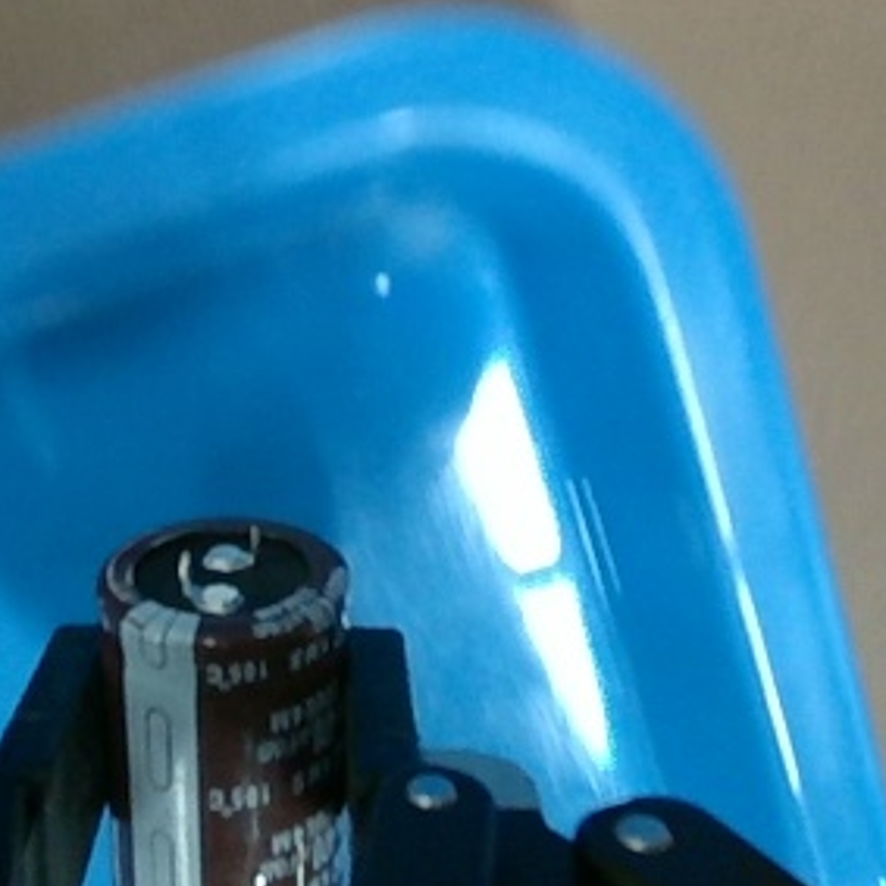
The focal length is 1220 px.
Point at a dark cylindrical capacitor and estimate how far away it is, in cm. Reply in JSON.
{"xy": [223, 612], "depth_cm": 13.1}
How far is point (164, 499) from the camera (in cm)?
17.2
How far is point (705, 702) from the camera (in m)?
0.164
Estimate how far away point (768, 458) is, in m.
0.144
